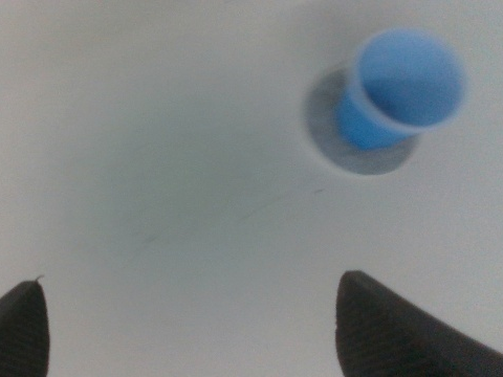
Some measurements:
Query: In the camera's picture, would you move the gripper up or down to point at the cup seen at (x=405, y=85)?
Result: Up
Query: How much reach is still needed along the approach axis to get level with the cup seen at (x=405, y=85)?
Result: 24 cm
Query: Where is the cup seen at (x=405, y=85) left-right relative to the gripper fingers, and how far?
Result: 16 cm right
